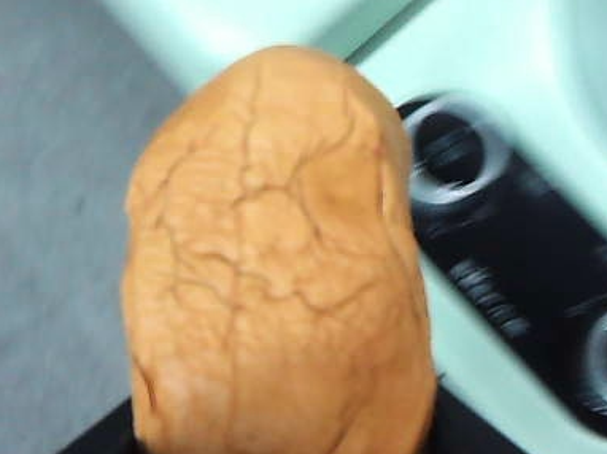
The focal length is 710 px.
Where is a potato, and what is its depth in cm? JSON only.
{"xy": [274, 321], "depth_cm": 9.7}
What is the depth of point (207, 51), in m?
0.227
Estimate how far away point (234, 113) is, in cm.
11.1
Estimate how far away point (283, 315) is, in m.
0.097
